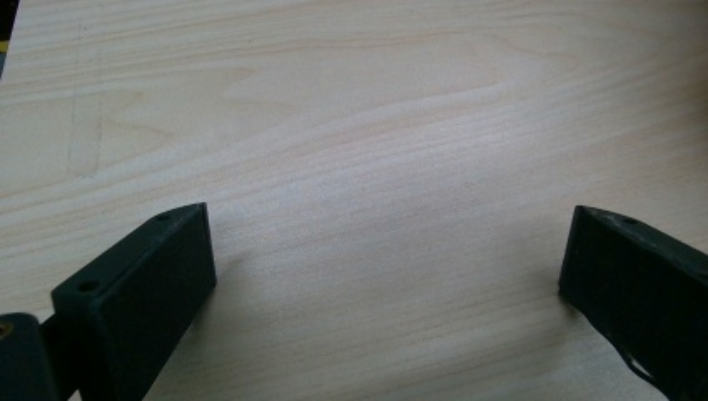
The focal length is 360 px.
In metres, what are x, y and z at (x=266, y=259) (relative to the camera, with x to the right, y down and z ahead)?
(-0.025, 0.017, 0.104)

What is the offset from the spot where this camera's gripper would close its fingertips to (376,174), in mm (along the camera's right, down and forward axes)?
(-3, -16, 1)

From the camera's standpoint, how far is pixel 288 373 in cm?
9.0

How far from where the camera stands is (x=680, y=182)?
0.364ft

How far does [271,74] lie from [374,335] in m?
0.098

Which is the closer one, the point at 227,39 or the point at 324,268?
the point at 324,268

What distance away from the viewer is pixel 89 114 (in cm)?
12.7

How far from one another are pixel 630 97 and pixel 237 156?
0.450ft

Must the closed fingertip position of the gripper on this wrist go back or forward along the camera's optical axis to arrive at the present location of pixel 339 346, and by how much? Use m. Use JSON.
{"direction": "back", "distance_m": 0.021}

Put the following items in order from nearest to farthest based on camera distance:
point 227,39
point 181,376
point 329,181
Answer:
point 181,376 < point 329,181 < point 227,39

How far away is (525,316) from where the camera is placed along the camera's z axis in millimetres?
95

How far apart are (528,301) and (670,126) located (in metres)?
0.083

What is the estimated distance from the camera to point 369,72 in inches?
5.25

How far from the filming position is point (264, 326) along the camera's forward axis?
96mm

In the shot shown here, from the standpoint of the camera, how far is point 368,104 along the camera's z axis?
0.126 metres

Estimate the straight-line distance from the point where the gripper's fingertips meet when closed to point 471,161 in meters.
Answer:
0.034

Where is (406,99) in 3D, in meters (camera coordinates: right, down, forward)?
(0.018, -0.036, 0.127)

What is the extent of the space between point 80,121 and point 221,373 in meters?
0.101

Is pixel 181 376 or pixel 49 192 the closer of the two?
pixel 181 376

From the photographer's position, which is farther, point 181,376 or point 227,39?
point 227,39

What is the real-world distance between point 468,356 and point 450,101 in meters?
0.082

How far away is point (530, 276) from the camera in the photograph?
0.325ft

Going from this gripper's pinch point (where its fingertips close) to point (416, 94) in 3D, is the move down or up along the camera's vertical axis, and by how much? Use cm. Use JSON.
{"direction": "up", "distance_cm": 4.5}

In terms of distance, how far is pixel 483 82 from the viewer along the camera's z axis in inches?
5.14

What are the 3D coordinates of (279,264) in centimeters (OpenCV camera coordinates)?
(-2.1, 1.8, 10.3)

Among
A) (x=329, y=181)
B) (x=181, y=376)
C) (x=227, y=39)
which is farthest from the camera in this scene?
(x=227, y=39)
